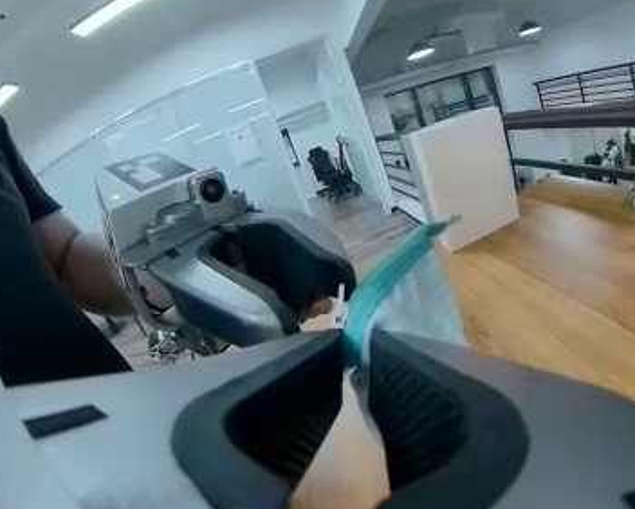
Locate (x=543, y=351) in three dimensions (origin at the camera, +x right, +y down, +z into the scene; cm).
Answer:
(32.8, 16.3, 32.8)

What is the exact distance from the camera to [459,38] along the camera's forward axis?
11.668ft

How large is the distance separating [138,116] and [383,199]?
317.3 cm

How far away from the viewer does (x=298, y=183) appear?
3152 millimetres

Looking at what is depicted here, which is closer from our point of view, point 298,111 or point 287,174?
point 287,174

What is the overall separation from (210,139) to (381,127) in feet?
11.59

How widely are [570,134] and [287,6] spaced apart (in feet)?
15.59

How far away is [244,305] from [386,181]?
10.718ft

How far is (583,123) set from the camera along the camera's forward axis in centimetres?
56.6

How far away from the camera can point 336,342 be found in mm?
108

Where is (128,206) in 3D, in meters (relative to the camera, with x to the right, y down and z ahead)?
(-0.118, -0.025, 0.155)

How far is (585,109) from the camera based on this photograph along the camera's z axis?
0.54 metres

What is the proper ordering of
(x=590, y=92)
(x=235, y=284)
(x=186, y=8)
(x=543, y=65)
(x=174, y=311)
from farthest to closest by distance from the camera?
(x=543, y=65), (x=590, y=92), (x=186, y=8), (x=174, y=311), (x=235, y=284)

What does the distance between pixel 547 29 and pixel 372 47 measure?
3967mm

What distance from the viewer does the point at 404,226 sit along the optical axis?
278.3 centimetres

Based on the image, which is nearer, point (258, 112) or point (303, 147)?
point (258, 112)

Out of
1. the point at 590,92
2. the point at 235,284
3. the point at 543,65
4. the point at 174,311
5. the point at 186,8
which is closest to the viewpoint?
the point at 235,284

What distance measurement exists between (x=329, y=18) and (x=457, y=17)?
125.92 inches

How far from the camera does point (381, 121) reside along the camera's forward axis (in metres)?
4.93

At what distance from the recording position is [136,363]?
7.926 feet

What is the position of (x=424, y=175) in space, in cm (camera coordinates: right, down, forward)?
(25.4, -18.2, 59.2)

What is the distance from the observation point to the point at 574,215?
1.674 ft
